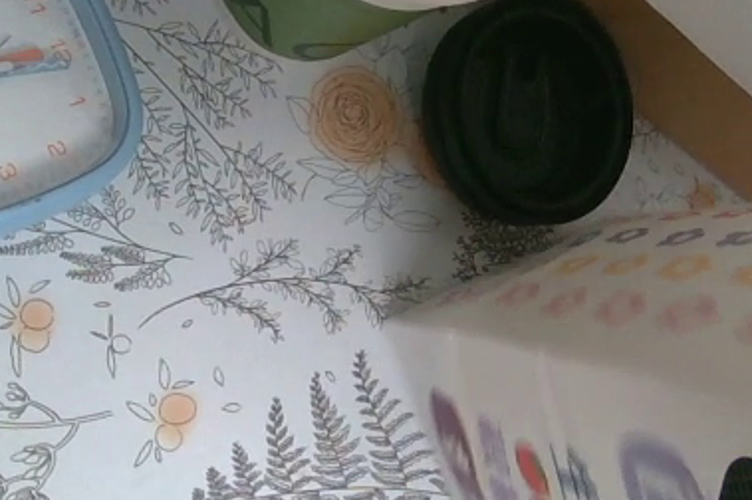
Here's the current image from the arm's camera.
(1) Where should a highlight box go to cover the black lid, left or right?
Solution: right
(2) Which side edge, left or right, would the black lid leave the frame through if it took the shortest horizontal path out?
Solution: right
